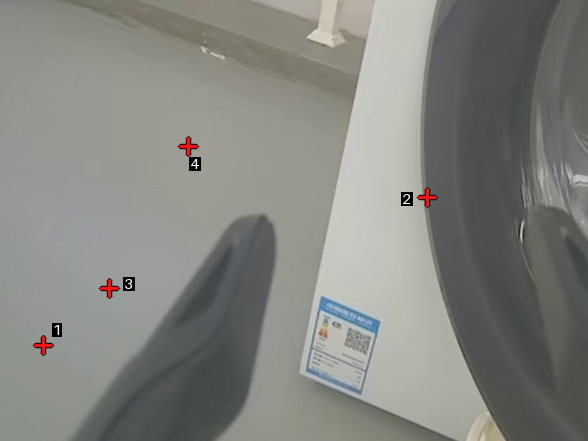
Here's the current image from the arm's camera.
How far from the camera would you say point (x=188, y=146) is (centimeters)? 112.4 centimetres
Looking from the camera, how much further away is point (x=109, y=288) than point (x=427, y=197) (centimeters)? 33.4 centimetres
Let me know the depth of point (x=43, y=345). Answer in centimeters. 76.3 centimetres
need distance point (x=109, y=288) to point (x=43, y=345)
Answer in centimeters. 10.6 centimetres
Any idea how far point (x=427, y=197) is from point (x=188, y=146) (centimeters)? 68.2 centimetres
